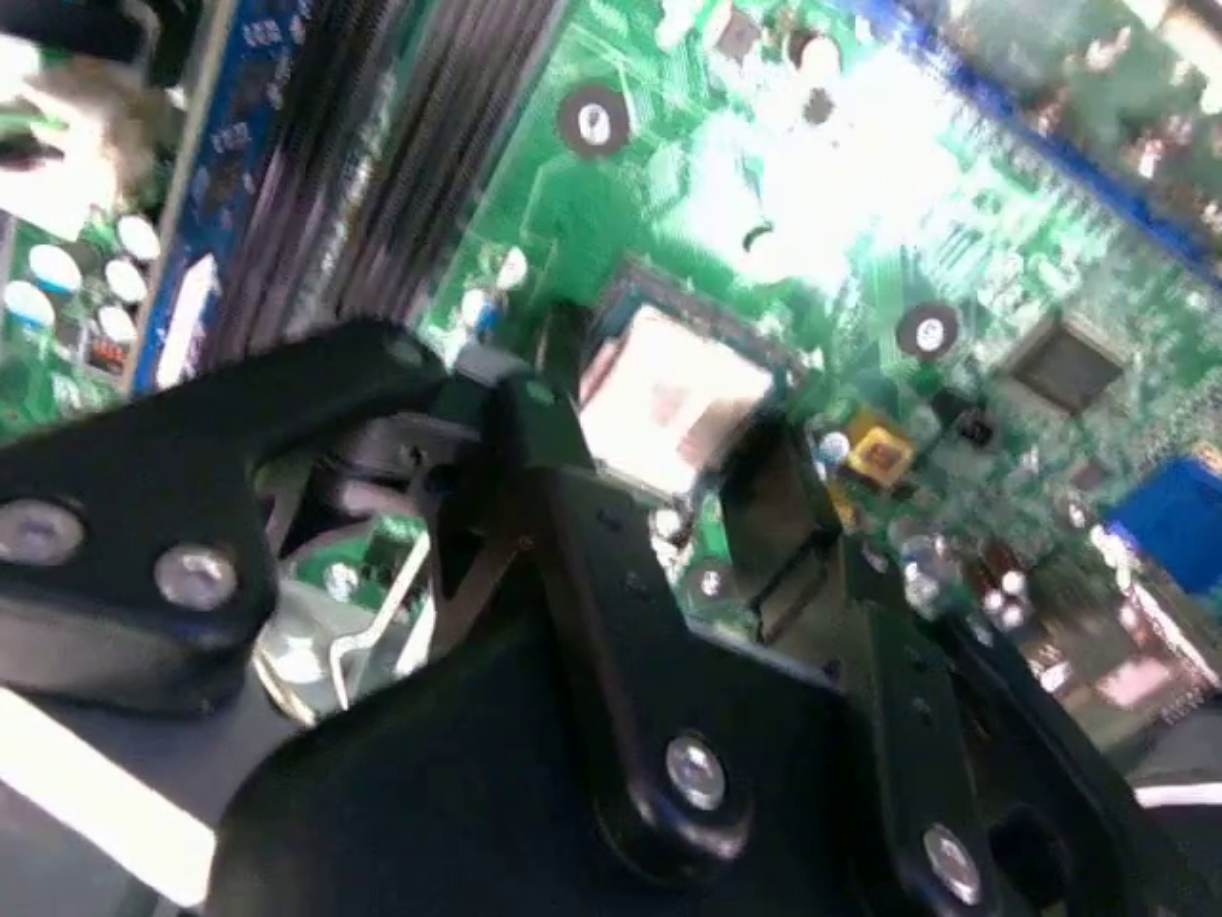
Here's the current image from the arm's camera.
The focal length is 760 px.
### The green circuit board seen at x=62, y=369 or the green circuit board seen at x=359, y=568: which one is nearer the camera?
The green circuit board seen at x=62, y=369.

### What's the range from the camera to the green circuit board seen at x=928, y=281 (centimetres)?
14.1 cm.

